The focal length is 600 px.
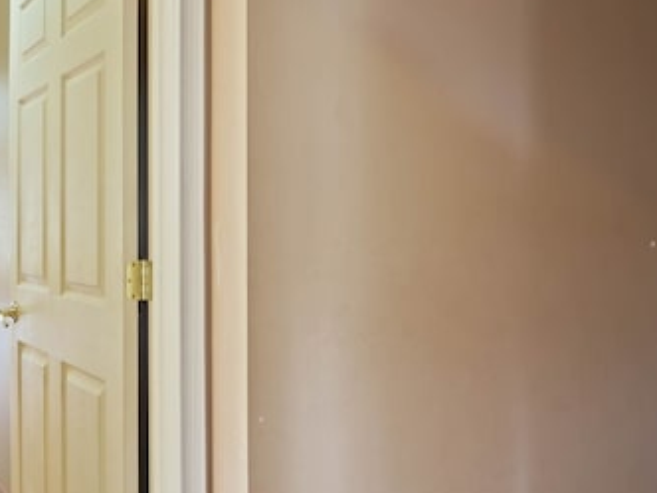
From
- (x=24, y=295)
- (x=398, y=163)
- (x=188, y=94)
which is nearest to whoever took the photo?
(x=188, y=94)

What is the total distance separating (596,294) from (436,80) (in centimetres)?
96

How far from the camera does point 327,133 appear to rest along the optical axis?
136 centimetres

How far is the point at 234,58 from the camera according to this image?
124 centimetres

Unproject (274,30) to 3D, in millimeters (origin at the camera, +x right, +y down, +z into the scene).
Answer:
(-120, -461, 1257)

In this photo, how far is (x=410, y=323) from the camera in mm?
1530

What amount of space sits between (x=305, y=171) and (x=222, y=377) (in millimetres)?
487

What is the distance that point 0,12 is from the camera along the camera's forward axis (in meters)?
2.60

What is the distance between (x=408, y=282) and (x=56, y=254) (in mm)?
982

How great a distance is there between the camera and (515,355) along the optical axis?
179 centimetres

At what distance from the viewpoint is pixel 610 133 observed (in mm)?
2090

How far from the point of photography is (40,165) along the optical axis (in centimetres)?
174

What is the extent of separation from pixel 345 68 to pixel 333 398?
764 millimetres

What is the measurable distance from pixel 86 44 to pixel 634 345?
2.02 meters

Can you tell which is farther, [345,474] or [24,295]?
[24,295]

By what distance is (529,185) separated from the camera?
182cm

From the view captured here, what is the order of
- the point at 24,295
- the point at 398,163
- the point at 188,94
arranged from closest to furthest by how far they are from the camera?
the point at 188,94, the point at 398,163, the point at 24,295

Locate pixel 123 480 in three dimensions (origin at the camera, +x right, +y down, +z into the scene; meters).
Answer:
(-0.49, 0.55, 1.38)

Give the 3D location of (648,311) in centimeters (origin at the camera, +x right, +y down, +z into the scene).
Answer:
(112, 23, 224)

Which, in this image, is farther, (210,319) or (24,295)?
(24,295)

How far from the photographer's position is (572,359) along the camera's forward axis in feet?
6.43

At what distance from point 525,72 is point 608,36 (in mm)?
493

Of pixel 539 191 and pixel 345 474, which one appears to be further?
pixel 539 191
